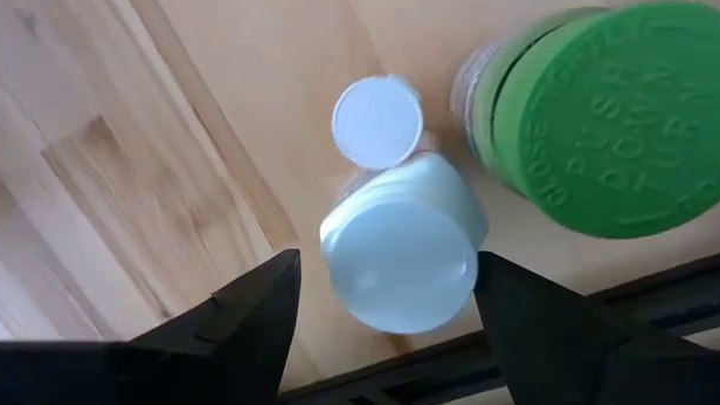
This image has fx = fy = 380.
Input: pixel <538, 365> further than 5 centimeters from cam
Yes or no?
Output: yes
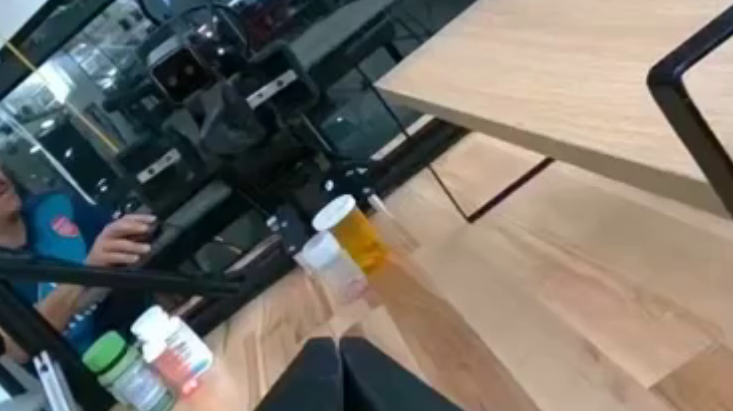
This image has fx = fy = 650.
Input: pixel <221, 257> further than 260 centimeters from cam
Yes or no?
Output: no
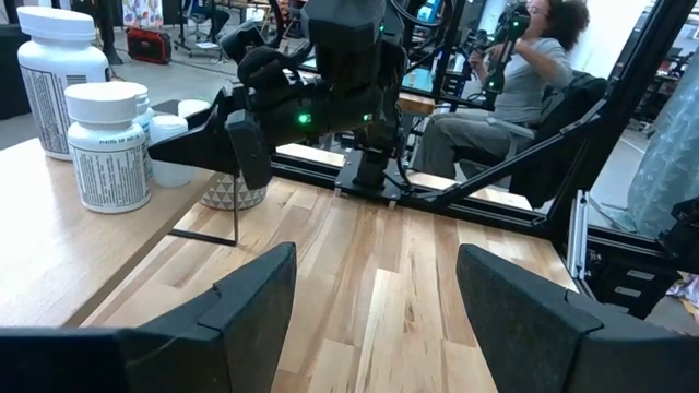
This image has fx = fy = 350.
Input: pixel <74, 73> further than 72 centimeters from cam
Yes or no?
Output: no
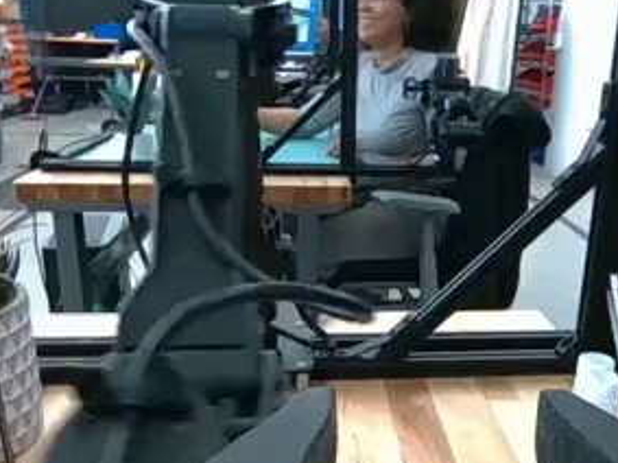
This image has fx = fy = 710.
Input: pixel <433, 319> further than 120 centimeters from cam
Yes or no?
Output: no
